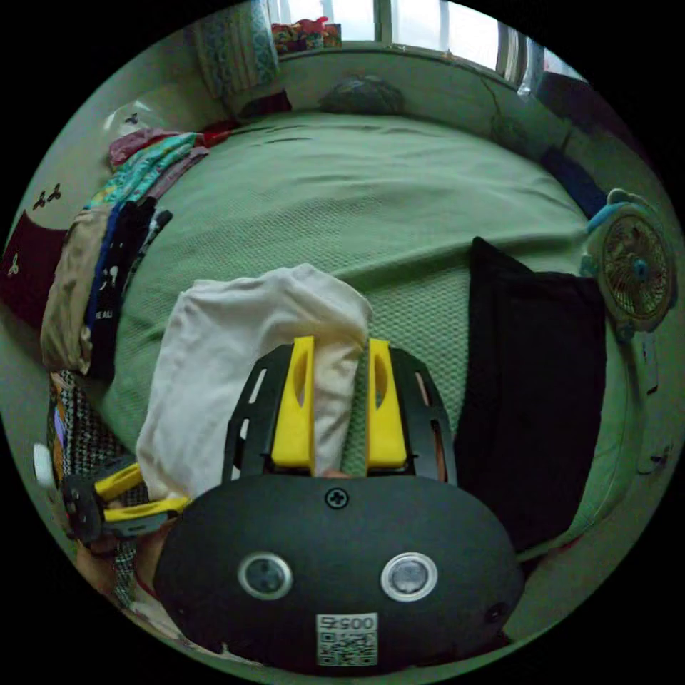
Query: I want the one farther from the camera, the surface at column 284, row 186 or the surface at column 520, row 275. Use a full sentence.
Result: Comparing how far the surface at column 284, row 186 and the surface at column 520, row 275 are from the camera, the farther is the surface at column 284, row 186.
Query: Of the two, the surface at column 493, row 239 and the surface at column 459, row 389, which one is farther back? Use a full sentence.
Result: Of the surface at column 493, row 239 and the surface at column 459, row 389, the one farther from the camera is the surface at column 493, row 239.
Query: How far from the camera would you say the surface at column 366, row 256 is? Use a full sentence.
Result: Measured from the camera, the surface at column 366, row 256 is 255 mm away.
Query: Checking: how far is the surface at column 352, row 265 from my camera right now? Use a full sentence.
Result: In this image, the depth of the surface at column 352, row 265 is roughly 248 mm.
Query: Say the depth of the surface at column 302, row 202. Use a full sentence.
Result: The distance from the camera to the surface at column 302, row 202 comes out to 303 mm.
